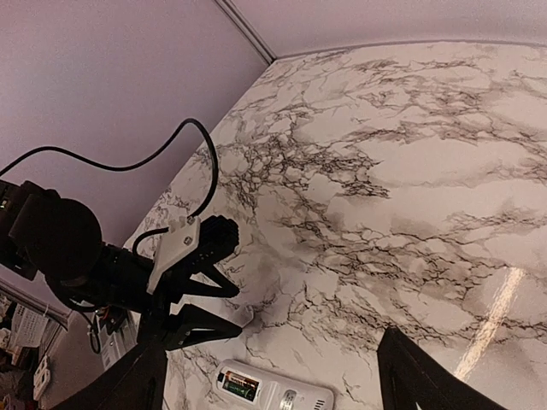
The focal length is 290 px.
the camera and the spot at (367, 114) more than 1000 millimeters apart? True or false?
False
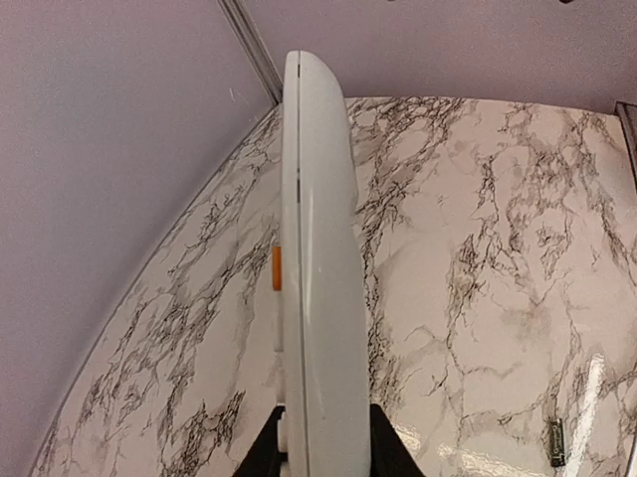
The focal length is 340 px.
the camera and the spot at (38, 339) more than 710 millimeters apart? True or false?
False
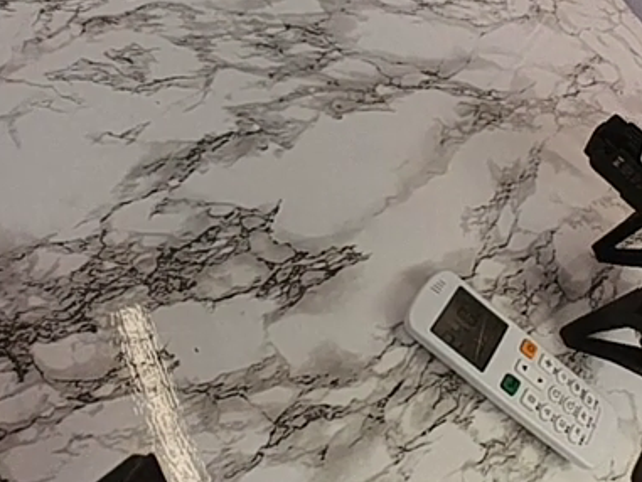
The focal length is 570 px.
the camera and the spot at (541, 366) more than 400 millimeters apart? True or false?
False
